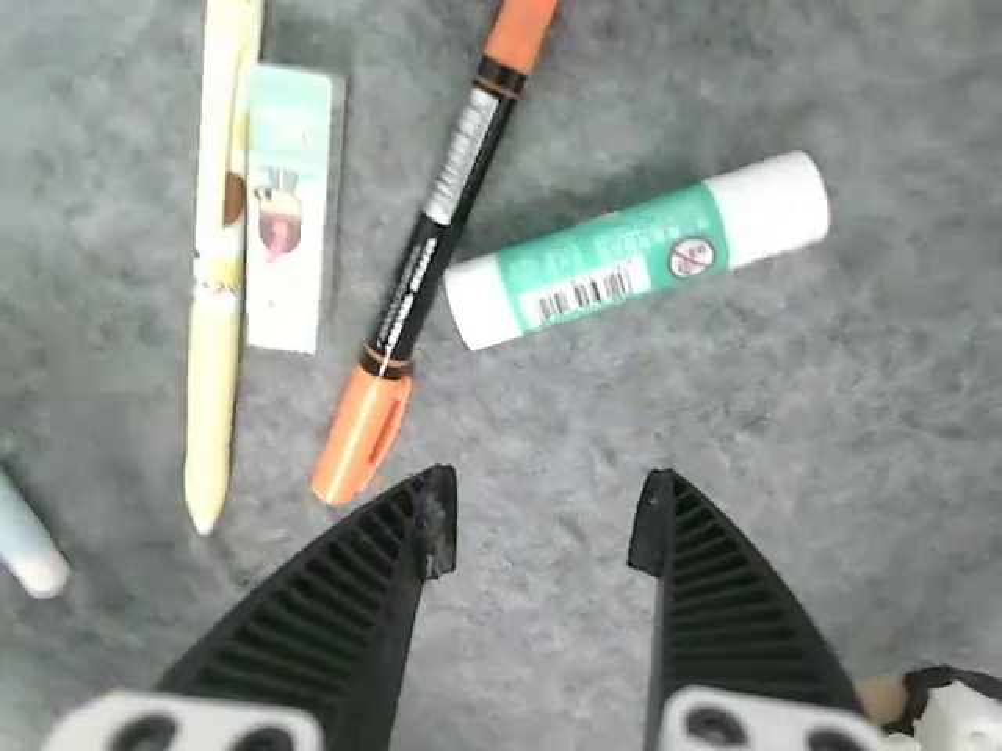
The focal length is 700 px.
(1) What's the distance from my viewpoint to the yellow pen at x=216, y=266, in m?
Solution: 0.159
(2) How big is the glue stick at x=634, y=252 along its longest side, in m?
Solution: 0.081
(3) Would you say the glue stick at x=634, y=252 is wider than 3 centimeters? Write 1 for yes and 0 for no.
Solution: 0
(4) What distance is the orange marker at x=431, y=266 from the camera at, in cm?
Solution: 16.1
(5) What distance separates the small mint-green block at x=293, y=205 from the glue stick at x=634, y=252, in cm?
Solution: 7.2
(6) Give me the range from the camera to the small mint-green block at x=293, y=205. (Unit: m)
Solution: 0.147
